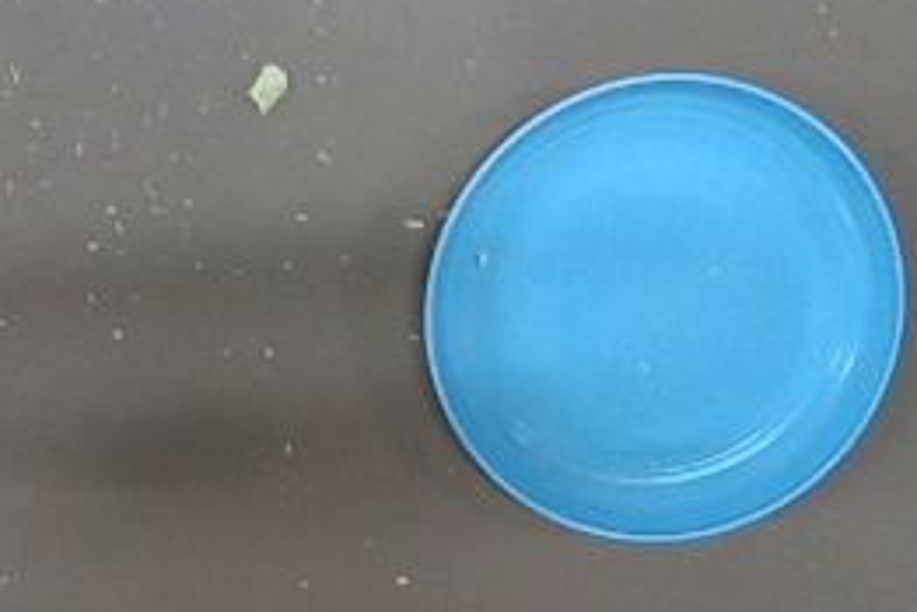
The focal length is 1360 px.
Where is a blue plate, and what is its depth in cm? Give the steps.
Position in the image: (670, 278)
Edges: (463, 442), (865, 174)
Apparent span = √((865 - 463)² + (442 - 174)²) = 483 px
True span ≈ 19.8 cm
Distance = focal length · true span / apparent span = 1360 · 19.8 / 483 = 55.8 cm
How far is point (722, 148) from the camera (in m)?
0.561
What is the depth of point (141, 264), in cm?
57.6
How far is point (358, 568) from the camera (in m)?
0.598
